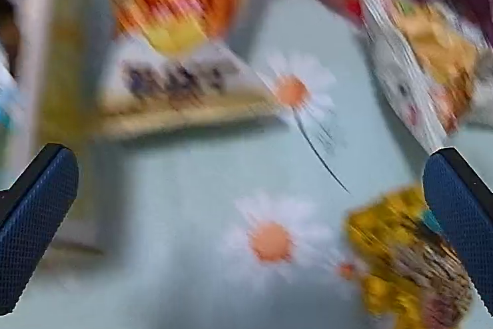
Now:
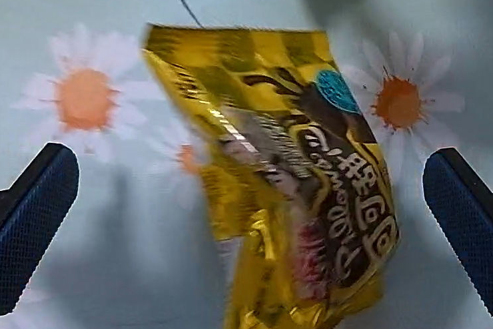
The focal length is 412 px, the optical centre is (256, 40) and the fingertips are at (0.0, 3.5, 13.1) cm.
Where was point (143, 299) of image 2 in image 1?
out of view
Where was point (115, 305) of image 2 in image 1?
out of view
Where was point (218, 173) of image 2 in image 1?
[372, 279]
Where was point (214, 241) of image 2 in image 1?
[369, 317]
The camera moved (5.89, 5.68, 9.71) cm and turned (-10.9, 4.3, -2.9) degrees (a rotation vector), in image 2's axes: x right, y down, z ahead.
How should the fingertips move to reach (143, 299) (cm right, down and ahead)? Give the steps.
Match in image 1: out of view, so can't triangulate
Estimated depth ≈ 13.6 cm
Right of the camera ≈ -4.5 cm
Down from the camera ≈ 10.3 cm
Offset = (right, down, depth) − fingertips = (-4.5, 10.3, 13.6) − (0.0, 3.5, 13.1) = (-4.5, 6.8, 0.5) cm
Between the fingers? no
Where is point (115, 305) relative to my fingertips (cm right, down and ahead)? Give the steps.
Match in image 1: out of view, so can't triangulate
Estimated depth ≈ 13.4 cm
Right of the camera ≈ -5.7 cm
Down from the camera ≈ 10.7 cm
Offset = (right, down, depth) − fingertips = (-5.7, 10.7, 13.4) − (0.0, 3.5, 13.1) = (-5.7, 7.2, 0.3) cm
Between the fingers? no
